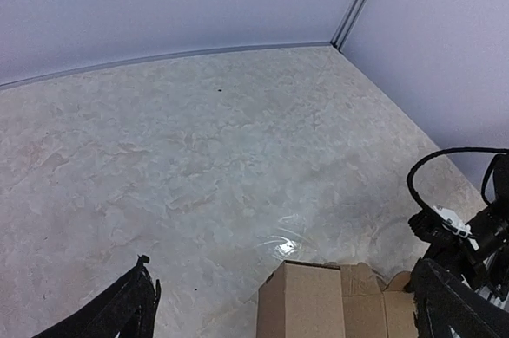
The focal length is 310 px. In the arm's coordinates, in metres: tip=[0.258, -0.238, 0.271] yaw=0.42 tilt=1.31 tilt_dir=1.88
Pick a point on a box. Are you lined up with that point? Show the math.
Box: at (307, 300)
Spot straight below the gripper: below the image
Error right in the image ≈ 0.086 m
Error up in the image ≈ 0.045 m
Image right, in the arm's axes = (cos(yaw), sin(yaw)) = (cos(0.42), sin(0.42)) = (0.913, 0.408)
Image up, in the arm's axes = (-sin(yaw), cos(yaw)) = (-0.408, 0.913)
Move = error right * image right + error up * image up = 0.086 * (0.913, 0.408) + 0.045 * (-0.408, 0.913) = (0.060, 0.076) m
Goal = tip + move = (0.258, -0.238) + (0.060, 0.076) = (0.318, -0.162) m
Distance to move = sqrt(0.060^2 + 0.076^2) = 0.097 m
Lined up (within 0.02 m)? 0.097 >= 0.02, so no
